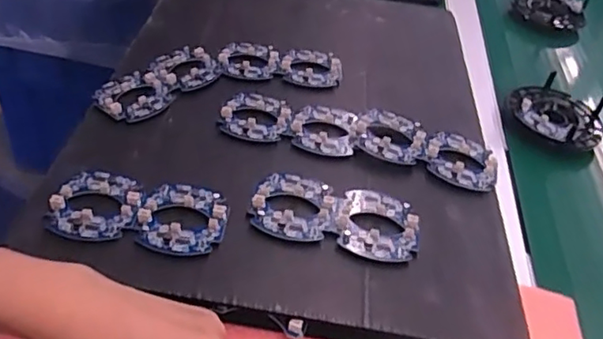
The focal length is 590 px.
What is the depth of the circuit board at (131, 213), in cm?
44.0
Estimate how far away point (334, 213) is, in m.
0.451
